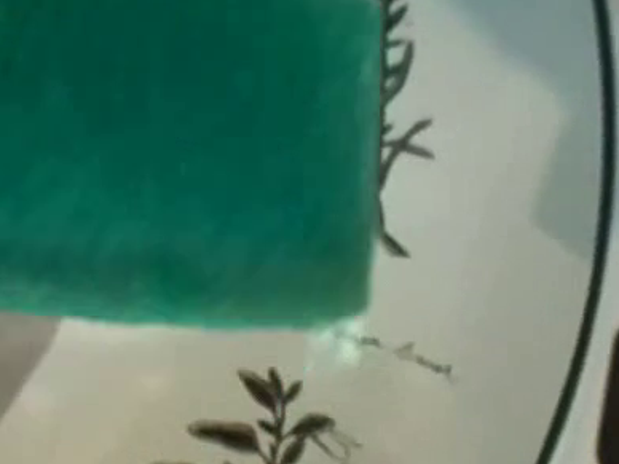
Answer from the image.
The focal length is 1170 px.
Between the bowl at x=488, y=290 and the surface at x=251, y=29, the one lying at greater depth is the bowl at x=488, y=290.
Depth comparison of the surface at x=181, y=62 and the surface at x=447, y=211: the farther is the surface at x=447, y=211.
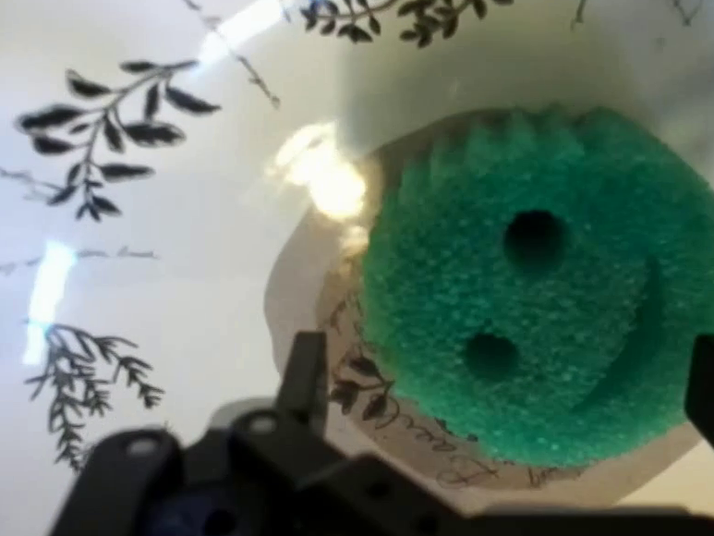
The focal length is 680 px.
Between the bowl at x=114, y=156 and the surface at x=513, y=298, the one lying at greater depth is the bowl at x=114, y=156.
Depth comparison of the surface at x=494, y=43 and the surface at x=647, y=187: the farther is the surface at x=494, y=43.
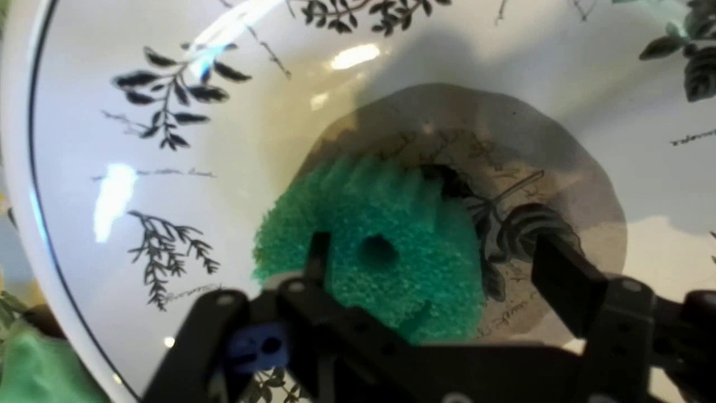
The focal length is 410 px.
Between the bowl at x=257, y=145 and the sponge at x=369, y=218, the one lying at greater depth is the bowl.
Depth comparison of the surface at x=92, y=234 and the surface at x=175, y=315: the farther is the surface at x=175, y=315.
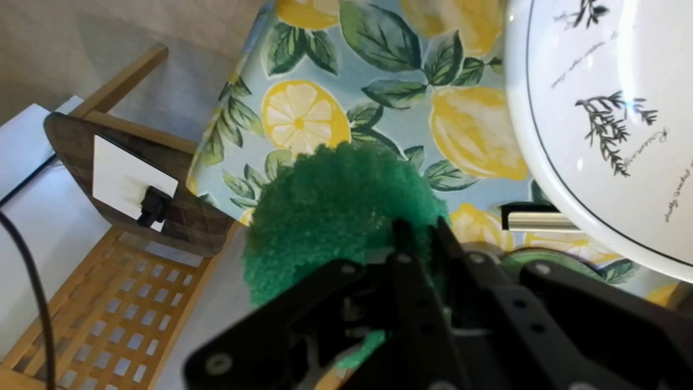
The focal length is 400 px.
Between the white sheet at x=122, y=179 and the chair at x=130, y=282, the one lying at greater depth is the chair.
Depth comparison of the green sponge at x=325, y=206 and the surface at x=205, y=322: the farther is the surface at x=205, y=322.
